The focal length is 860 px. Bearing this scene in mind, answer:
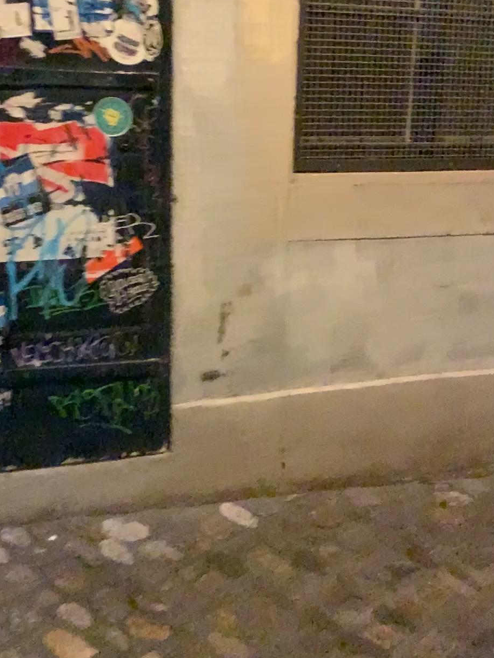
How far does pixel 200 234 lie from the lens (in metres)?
2.28

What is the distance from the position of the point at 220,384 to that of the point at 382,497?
59 cm

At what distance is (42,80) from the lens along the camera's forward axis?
2.03 metres

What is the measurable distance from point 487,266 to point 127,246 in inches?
44.3

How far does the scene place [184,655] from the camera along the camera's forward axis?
6.05 feet

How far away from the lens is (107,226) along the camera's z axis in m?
2.18

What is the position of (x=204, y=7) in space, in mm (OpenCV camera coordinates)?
(-107, -811, 2128)

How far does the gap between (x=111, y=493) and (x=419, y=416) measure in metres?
0.96

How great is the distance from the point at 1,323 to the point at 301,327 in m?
0.83

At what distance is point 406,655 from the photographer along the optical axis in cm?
190

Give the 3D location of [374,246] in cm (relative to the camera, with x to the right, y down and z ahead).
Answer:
(37, -24, 247)

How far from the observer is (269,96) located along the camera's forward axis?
7.33 ft

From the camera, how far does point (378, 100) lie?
250 cm

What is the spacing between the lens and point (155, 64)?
6.95 ft

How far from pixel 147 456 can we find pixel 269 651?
68cm

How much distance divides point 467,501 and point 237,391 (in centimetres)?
77

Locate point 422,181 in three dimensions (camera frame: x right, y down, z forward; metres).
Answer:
(0.51, -0.43, 2.48)

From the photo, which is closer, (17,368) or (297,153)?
(17,368)

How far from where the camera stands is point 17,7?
1.97 metres
